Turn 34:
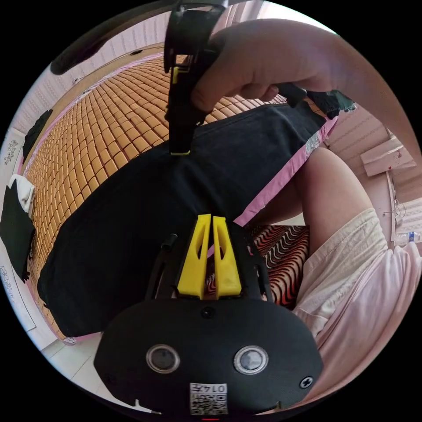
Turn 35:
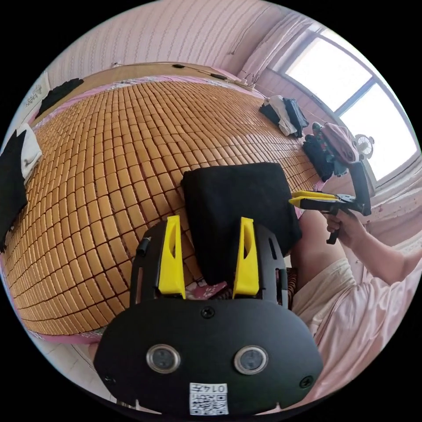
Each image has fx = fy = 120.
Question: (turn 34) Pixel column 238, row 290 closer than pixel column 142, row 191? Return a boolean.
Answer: True

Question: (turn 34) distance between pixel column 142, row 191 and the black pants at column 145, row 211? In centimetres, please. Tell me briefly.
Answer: Close to 3.5 cm.

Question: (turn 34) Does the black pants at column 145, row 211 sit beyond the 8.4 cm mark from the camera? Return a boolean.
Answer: True

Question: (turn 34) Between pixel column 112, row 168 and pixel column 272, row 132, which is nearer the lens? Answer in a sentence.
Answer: That would be pixel column 112, row 168.

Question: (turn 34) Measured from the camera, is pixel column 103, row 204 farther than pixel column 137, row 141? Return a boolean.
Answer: False

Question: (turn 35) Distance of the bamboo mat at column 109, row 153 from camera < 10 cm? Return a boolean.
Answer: False

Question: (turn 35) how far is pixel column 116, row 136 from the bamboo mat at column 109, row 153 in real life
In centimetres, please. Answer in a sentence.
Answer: I get 7.2 cm.

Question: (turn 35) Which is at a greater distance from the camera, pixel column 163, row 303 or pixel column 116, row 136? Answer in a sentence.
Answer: That would be pixel column 116, row 136.

